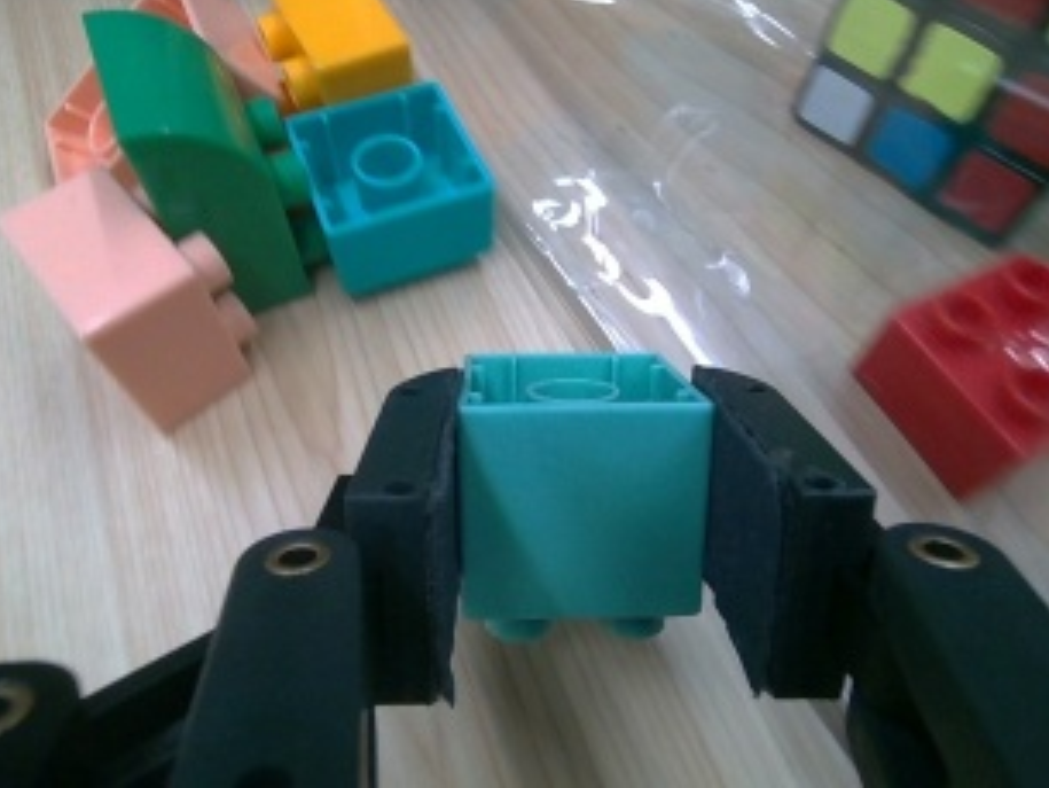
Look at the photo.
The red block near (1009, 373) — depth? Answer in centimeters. Maybe 11.9 cm.
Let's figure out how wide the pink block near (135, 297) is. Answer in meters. That'd be about 0.025 m.
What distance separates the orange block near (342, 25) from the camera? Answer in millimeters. About 144 mm from the camera.
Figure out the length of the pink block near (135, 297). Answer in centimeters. I'd say 4.3 cm.
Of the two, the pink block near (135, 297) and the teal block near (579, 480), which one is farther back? the pink block
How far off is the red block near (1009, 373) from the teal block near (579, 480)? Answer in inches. Approximately 3.2 in.
